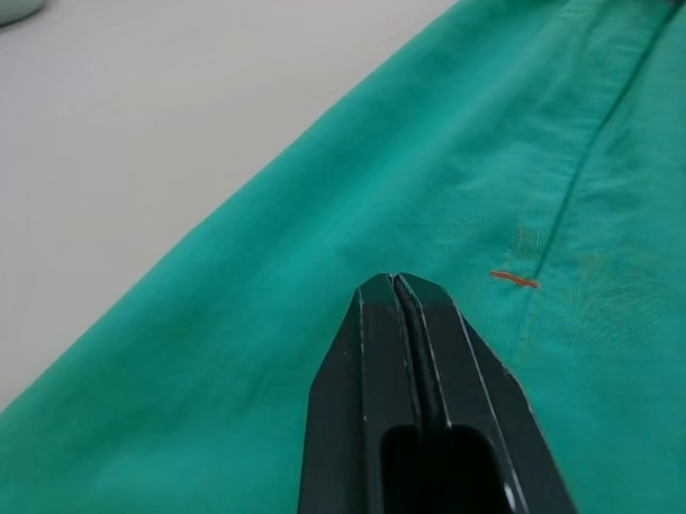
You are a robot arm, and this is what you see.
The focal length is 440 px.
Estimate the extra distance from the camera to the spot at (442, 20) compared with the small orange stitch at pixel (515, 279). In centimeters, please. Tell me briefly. I'd say 5.9 cm.
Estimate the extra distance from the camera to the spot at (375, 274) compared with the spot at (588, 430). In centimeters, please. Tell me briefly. I'd say 2.0 cm.
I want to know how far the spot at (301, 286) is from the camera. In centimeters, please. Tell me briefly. Maybe 9.9 cm.
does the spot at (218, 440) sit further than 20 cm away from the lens no
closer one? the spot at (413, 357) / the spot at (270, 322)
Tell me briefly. Closer: the spot at (413, 357)
